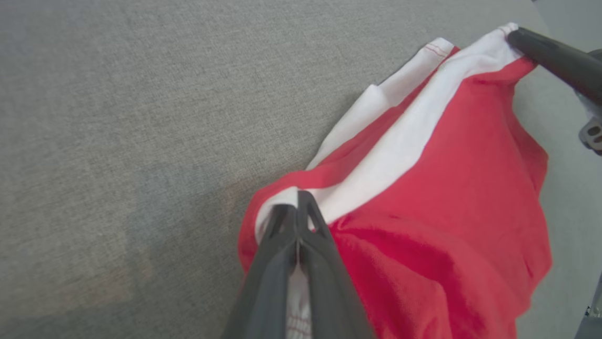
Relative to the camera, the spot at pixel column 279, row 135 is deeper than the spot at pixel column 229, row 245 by 0.029 meters.
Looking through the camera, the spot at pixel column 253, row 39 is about 0.162 meters away.
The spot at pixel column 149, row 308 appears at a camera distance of 0.102 meters.
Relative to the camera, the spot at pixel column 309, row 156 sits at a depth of 0.156 meters.
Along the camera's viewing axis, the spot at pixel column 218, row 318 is 0.112 meters out.
